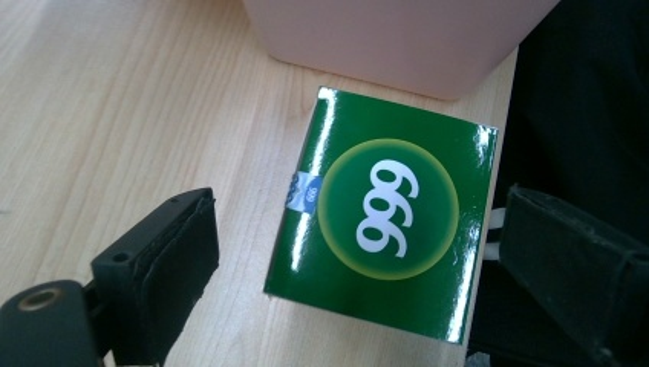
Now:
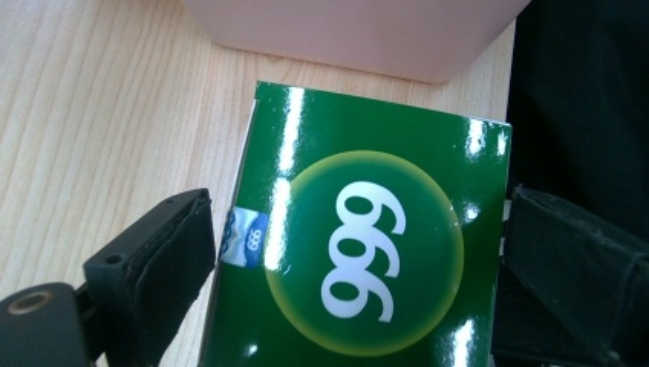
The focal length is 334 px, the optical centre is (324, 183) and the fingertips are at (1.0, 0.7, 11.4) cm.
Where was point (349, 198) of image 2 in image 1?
[379, 170]
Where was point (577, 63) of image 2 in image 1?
[566, 92]
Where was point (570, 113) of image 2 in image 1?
[559, 132]
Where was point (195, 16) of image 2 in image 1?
[261, 35]
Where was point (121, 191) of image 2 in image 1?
[188, 169]
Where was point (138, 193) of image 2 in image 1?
[201, 171]
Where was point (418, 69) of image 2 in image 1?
[434, 87]
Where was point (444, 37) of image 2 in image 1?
[456, 63]
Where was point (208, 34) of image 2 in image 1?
[266, 50]
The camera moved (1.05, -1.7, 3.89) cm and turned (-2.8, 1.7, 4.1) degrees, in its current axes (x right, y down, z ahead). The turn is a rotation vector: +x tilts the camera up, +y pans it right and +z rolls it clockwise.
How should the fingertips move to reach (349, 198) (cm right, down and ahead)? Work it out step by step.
In image 1: (379, 170)
Lens distortion: small
Corrected for the turn = (379, 170) rotated by (2.8, -1.7, -4.1) degrees = (367, 150)
Shift in y = 150 - 198 = -48 px
Pixels from centre = 150 - 183 = -33 px
Depth = (focal length * move down - pixels from centre * move ahead) / shift = (334 * (-1.7) - (-33) * 3.89) / (-48) = (-567.8 - (-128.37)) / (-48) = -439.43 / (-48) = 9.2 cm
Right of the camera = (x - centre x) * depth / focal length = (349 - 324) * 9.2 / 334 = 0.7 cm
Down from the camera = (y - centre y) * depth / focal length = (198 - 183) * 9.2 / 334 = 0.4 cm
Offset = (right, down, depth) - fingertips = (0.7, 0.4, 9.2) - (1.0, 0.7, 11.4) = (-0.3, -0.3, -2.2) cm
Between the fingers? yes
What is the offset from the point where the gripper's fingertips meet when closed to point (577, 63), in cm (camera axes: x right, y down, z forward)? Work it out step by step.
In image 1: (566, 92)
Lens distortion: small
Corrected for the turn = (566, 92) rotated by (2.8, -1.7, -4.1) degrees = (547, 60)
Shift in x = 547 - 577 = -30 px
Pixels from centre = 547 - 324 = 223 px
Depth = (focal length * move right - pixels from centre * move ahead) / shift = (334 * 1.05 - 223 * 3.89) / (-30) = (350.7 - 867.47) / (-30) = -516.77 / (-30) = 17.2 cm
Right of the camera ≈ 13.2 cm
Down from the camera ≈ -6.3 cm
Offset = (right, down, depth) - fingertips = (13.2, -6.3, 17.2) - (1.0, 0.7, 11.4) = (12.2, -7.0, 5.8) cm
Between the fingers? no
